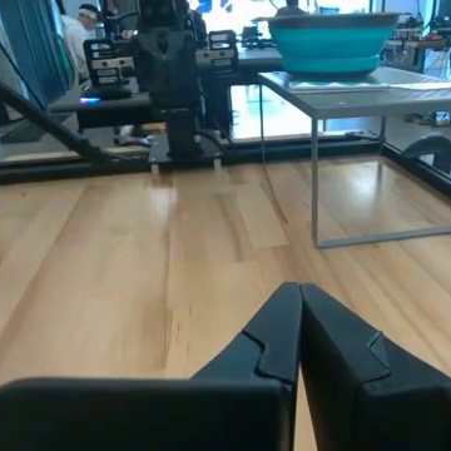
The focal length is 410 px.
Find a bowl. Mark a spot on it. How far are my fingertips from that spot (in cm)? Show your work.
Where the fingertips would meet: pixel (304, 296), depth: about 10.9 cm
Bowl: pixel (335, 40), depth: about 50.4 cm
Forward = object depth - fingertip depth = 50.4 - 10.9 = 39.5 cm
Right of the fingertips: about 7.6 cm
Down from the fingertips: about -25.2 cm
Distance = sqrt(forward^2 + right^2 + down^2) = sqrt(39.5^2 + 7.6^2 + (-25.2)^2) = 47.5 cm
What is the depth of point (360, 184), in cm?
62.4
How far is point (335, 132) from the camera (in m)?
0.813
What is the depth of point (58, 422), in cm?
3.4
